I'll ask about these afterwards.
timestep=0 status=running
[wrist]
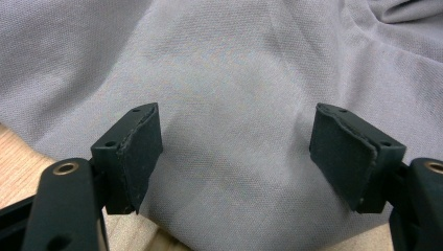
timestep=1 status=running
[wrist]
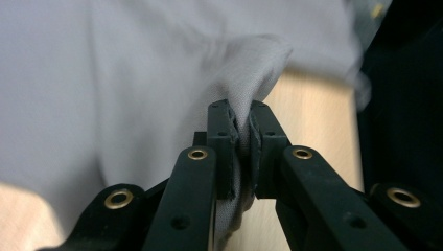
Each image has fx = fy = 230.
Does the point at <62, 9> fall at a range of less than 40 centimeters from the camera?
Yes
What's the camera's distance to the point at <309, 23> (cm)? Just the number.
23.6
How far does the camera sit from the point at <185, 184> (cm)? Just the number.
6.4
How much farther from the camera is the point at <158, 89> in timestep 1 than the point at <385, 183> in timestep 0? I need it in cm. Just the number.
11.3
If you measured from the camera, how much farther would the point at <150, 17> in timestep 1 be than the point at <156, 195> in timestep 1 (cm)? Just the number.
13.6
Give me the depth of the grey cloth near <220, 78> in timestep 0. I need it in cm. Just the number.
15.7
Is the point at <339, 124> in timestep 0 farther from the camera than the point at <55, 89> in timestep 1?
No
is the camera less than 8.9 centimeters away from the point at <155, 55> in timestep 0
No
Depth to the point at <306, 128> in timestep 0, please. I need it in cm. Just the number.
13.7
